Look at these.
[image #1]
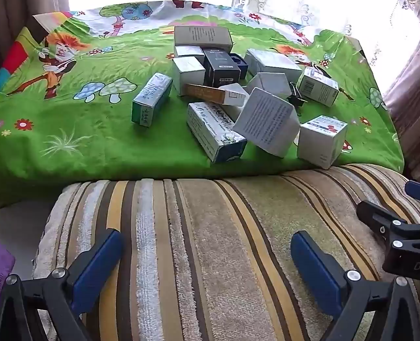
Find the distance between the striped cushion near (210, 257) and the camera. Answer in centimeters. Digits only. 9.6
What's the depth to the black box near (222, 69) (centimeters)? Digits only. 24.5
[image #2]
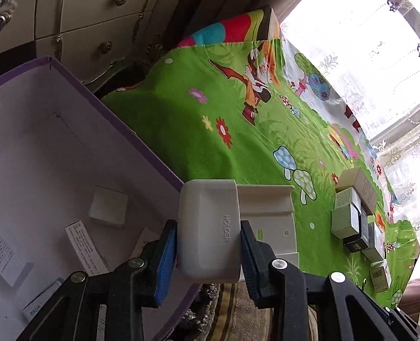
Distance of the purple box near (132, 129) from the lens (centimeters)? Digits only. 17.4
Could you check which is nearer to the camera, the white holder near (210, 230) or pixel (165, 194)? white holder near (210, 230)
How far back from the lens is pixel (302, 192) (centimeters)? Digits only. 27.1
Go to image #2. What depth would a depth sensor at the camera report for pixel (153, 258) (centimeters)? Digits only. 8.0
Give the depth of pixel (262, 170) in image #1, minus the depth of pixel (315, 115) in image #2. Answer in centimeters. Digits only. -26.9
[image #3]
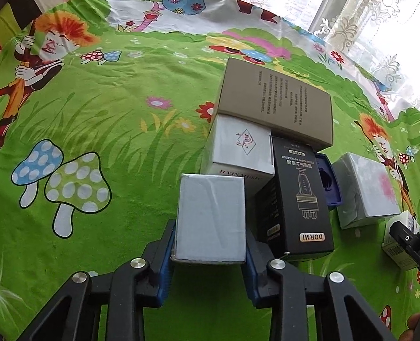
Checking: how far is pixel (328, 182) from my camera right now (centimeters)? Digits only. 14.8
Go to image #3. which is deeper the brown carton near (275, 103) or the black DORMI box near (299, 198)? brown carton
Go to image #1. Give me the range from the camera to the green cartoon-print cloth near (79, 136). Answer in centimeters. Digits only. 20.1
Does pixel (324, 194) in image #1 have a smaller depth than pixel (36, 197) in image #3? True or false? False.
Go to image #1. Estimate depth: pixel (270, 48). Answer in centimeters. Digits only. 43.6
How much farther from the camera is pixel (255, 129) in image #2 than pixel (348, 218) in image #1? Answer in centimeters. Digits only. 15.4
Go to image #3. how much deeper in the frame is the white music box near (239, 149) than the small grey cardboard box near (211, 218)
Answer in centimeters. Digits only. 2.8
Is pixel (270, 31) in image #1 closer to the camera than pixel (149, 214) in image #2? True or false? False.
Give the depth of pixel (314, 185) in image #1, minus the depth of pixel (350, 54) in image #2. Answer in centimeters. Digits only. -29.8
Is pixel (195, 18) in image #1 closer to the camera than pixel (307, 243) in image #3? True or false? False.
